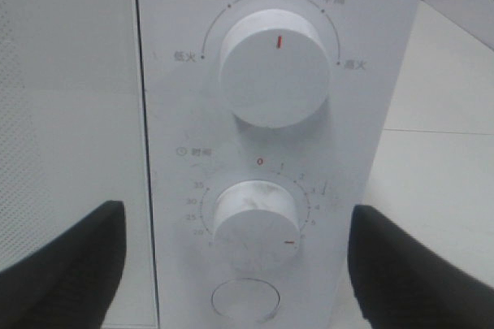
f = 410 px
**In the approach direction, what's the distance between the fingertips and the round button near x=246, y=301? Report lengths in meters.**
Roughly 0.064 meters ahead of the tips.

